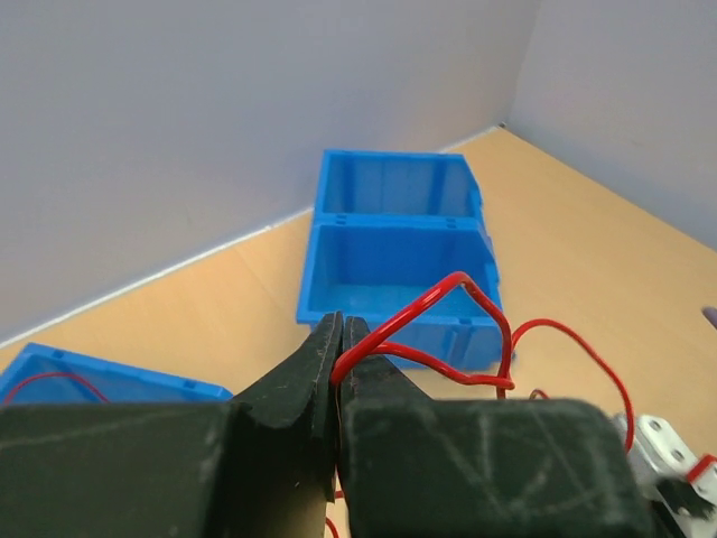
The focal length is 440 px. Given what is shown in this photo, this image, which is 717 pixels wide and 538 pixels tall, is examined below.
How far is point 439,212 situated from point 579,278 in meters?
0.228

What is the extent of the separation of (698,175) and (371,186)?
50.4 centimetres

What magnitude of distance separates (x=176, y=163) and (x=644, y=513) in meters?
0.590

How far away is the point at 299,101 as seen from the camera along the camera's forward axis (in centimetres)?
59.0

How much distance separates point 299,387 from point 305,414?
0.016m

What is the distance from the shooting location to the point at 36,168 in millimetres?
452

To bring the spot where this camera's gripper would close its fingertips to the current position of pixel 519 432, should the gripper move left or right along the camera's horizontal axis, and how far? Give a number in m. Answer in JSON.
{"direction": "right", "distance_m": 0.018}

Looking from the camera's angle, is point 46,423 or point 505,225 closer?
point 46,423

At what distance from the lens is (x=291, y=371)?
0.309 ft

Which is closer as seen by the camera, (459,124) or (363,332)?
(363,332)

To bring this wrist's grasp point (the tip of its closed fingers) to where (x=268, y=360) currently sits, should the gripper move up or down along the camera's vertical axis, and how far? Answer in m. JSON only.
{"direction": "down", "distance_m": 0.087}

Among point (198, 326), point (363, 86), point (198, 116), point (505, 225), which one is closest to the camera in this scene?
point (198, 116)

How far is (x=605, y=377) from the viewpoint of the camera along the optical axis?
1.720 feet

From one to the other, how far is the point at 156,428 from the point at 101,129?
0.533 meters

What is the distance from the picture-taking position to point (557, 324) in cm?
56.4

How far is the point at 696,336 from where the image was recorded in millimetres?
564

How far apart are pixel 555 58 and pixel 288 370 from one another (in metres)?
0.864

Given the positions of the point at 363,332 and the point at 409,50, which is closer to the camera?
the point at 363,332

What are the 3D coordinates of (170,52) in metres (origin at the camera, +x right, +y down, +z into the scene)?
(-0.201, -0.235, 0.458)

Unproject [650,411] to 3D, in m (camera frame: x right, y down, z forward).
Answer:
(0.330, 0.156, 0.496)

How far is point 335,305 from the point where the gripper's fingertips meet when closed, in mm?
438

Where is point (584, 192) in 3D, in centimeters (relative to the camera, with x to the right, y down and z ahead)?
(38.9, -14.5, 76.1)

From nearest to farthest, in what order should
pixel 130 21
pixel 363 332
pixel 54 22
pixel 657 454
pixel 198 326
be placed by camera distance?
pixel 363 332 < pixel 657 454 < pixel 54 22 < pixel 130 21 < pixel 198 326

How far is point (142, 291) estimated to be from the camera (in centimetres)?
60.4

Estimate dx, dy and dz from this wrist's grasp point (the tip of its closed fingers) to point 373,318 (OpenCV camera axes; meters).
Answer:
(0.018, 0.028, 0.298)

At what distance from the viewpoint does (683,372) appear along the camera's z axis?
529 millimetres

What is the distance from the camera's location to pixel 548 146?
861mm
